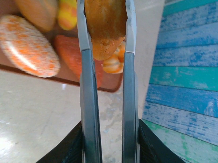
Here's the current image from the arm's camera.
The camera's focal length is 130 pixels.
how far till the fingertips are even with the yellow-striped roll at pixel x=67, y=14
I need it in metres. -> The yellow-striped roll at pixel x=67, y=14: 0.202 m.
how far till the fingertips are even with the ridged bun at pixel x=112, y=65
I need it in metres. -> The ridged bun at pixel x=112, y=65: 0.238 m.
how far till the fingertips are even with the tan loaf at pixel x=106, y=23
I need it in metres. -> The tan loaf at pixel x=106, y=23: 0.045 m.
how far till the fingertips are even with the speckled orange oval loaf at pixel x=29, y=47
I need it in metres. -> The speckled orange oval loaf at pixel x=29, y=47: 0.123 m.
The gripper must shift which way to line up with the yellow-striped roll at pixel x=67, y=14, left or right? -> Left for the yellow-striped roll at pixel x=67, y=14.
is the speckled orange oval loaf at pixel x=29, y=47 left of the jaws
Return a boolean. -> True
